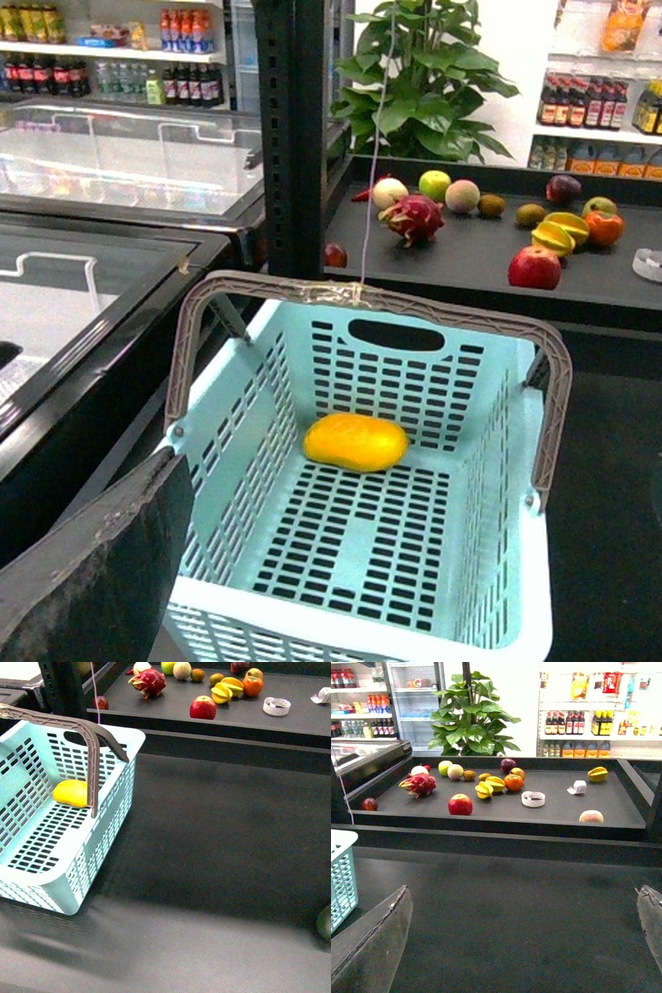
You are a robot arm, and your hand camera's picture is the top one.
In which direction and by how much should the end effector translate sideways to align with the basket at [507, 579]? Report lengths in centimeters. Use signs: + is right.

+8.4

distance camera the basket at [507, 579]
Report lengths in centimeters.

37.1

